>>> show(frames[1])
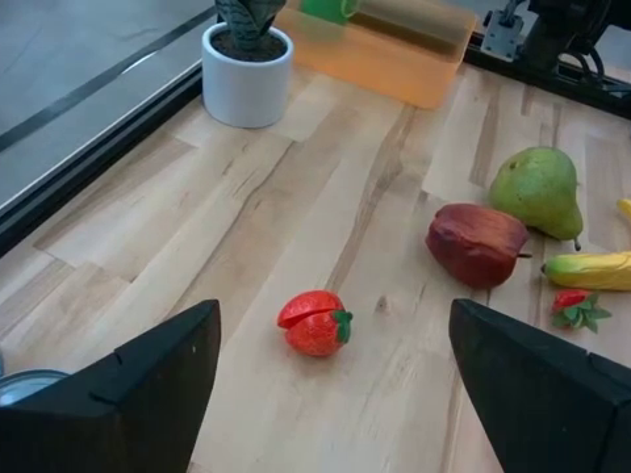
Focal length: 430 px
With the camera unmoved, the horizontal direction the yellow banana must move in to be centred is left.
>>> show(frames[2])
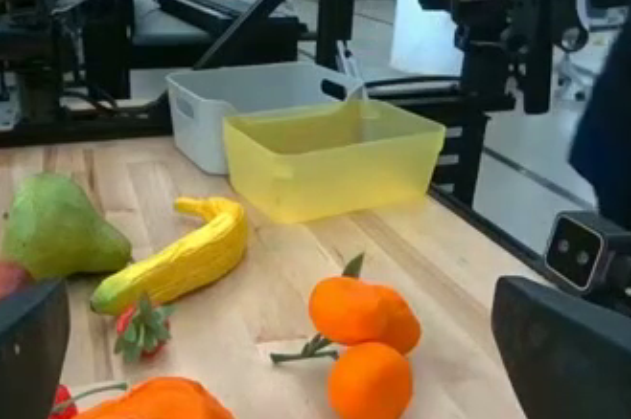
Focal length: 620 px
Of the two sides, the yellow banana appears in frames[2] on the left.
